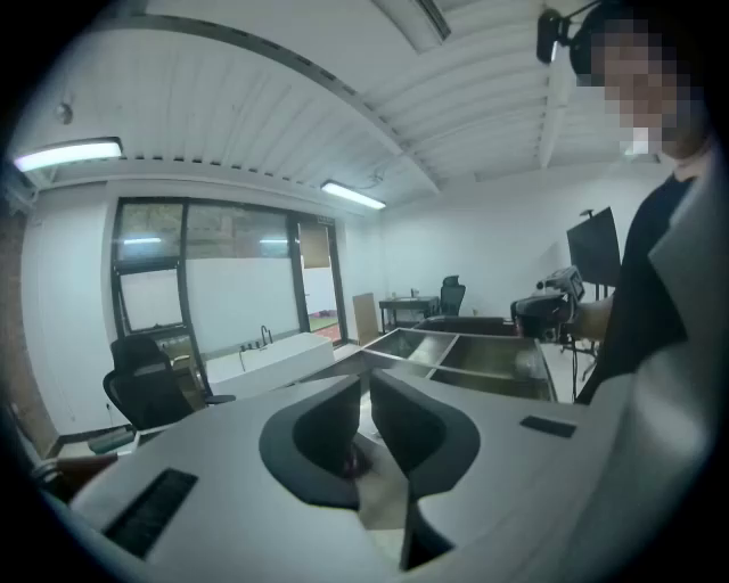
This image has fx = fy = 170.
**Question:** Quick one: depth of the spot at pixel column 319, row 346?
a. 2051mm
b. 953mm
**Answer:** a. 2051mm

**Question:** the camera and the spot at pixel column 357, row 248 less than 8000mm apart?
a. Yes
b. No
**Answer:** a. Yes

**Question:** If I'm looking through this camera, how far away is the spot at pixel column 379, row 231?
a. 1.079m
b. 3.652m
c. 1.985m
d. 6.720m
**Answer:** b. 3.652m

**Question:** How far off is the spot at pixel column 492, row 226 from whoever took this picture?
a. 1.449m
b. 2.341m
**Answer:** b. 2.341m

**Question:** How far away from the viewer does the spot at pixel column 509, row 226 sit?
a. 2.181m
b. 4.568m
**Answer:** a. 2.181m

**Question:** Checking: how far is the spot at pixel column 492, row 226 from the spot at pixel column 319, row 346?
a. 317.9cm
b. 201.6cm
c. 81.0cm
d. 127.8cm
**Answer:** a. 317.9cm

